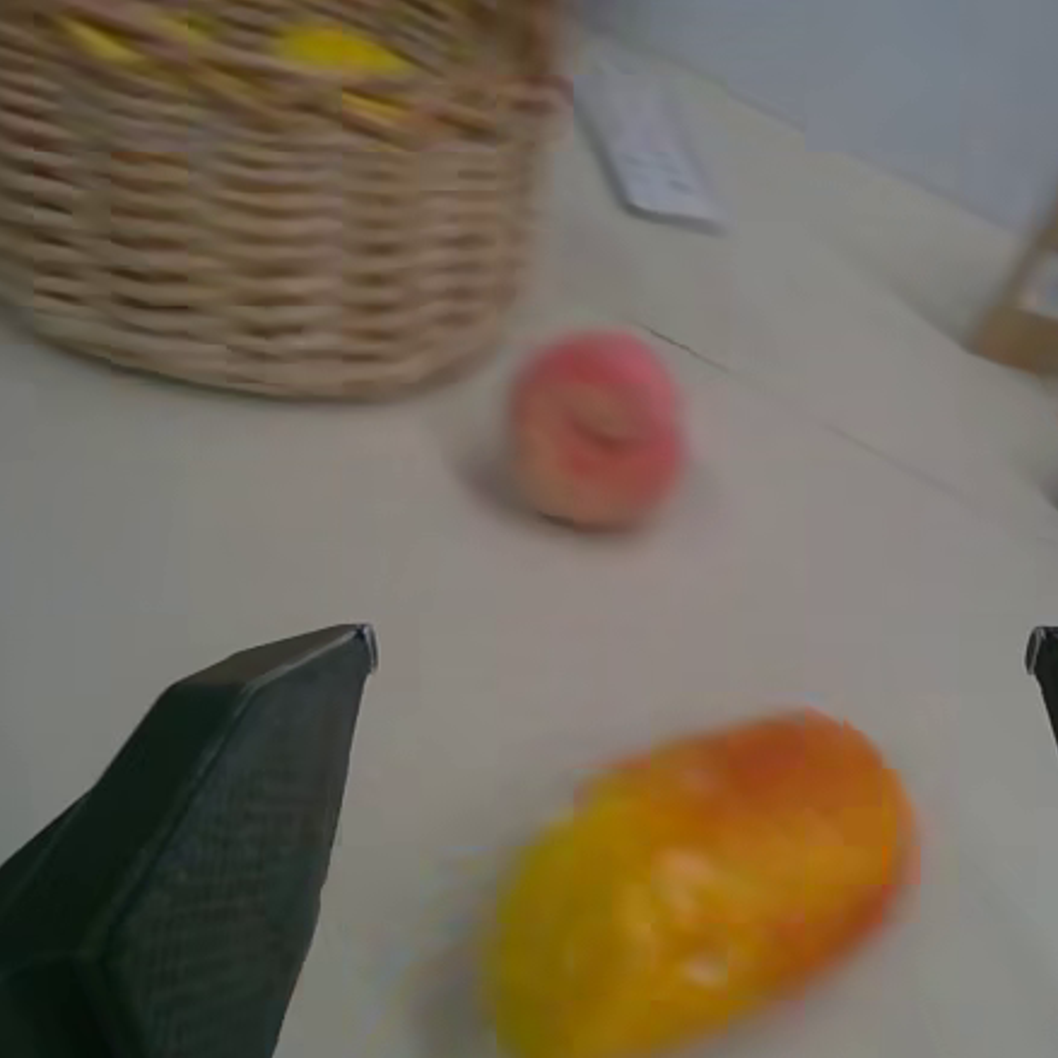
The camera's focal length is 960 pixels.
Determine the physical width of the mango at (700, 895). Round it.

0.06 meters

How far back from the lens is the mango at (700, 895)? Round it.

0.18 meters

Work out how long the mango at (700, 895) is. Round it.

0.10 meters

